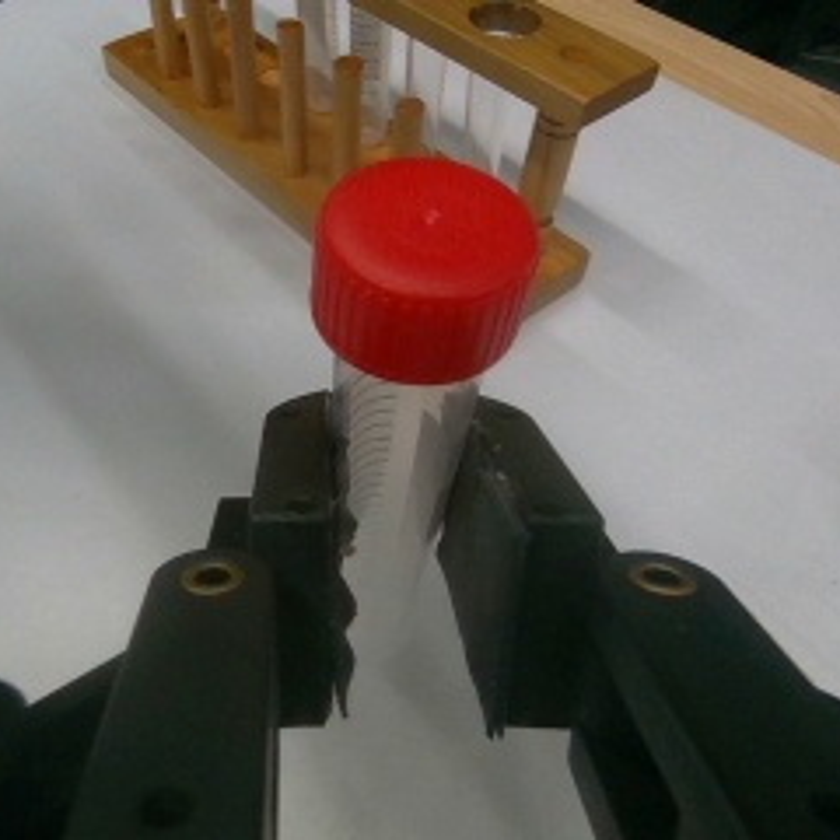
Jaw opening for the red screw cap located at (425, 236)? About 0.6 in.
